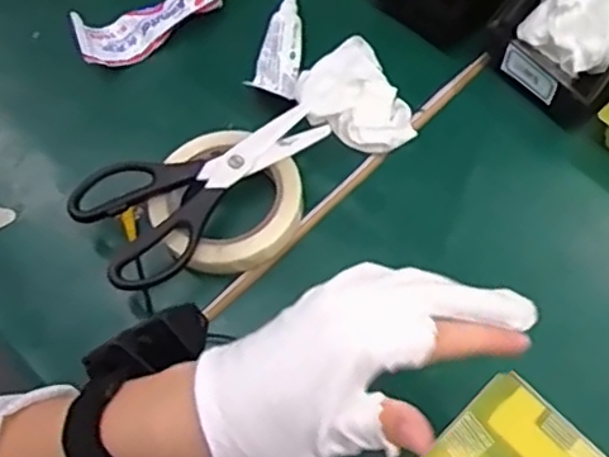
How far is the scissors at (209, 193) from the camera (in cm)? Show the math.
Edges: (107, 268), (330, 131)
Actual size parallel to the image plane ≈ 19.2 cm
Size in pixels = sqrt((330 - 107)^2 + (268 - 131)^2) = 262 px
Focal length ≈ 740 px
Depth = focal length * actual size / size in pixels = 740 * 19.2 / 262 = 54.2 cm
